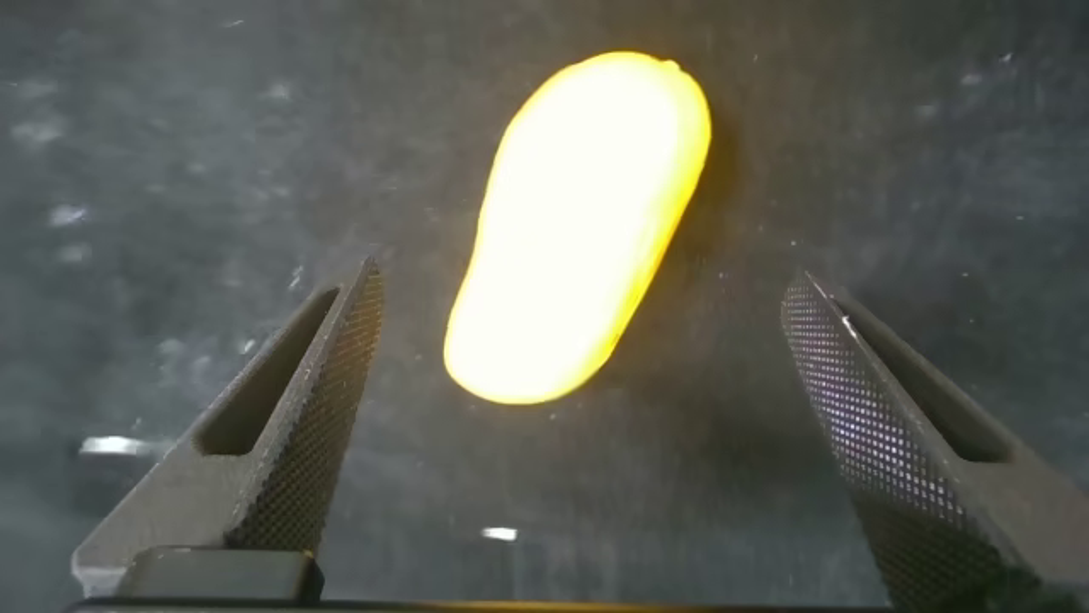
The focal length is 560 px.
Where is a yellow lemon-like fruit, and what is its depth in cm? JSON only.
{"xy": [606, 138], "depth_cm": 14.8}
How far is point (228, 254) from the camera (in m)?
0.228
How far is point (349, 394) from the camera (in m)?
0.108
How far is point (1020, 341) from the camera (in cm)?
18.7
